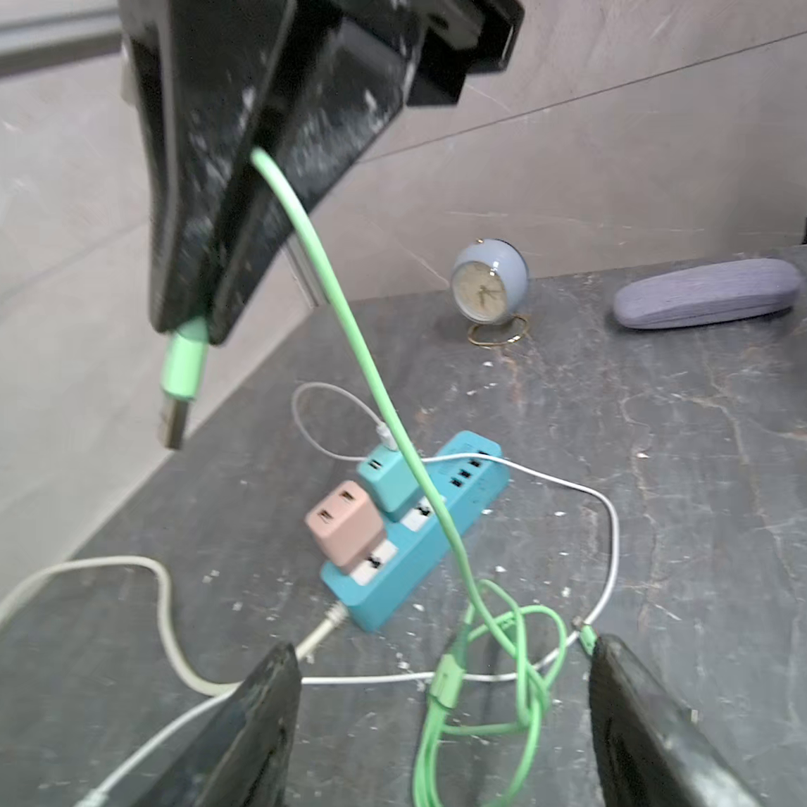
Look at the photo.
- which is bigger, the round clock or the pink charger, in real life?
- the round clock
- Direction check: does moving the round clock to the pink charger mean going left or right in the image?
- left
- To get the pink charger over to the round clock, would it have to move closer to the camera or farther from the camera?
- farther
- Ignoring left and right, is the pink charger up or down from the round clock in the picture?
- down
